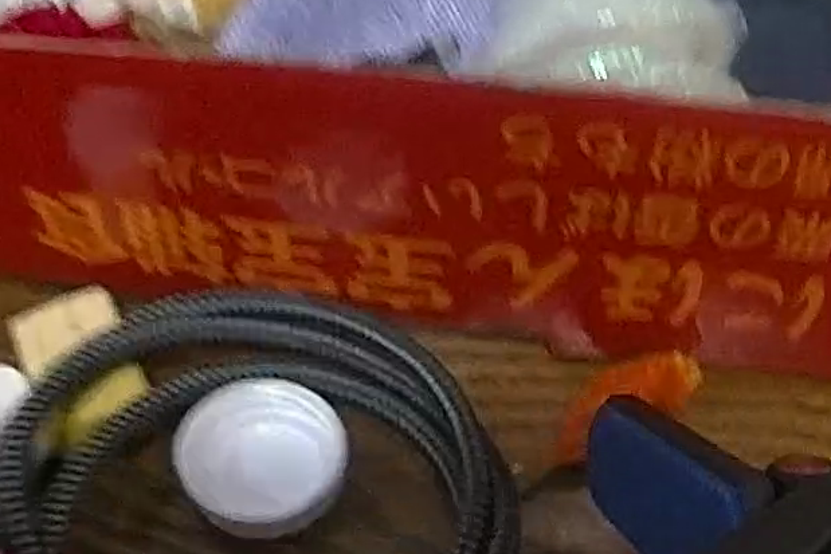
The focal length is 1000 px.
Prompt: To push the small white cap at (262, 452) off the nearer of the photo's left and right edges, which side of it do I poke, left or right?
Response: Right.

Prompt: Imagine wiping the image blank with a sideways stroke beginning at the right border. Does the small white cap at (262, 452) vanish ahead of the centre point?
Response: No.

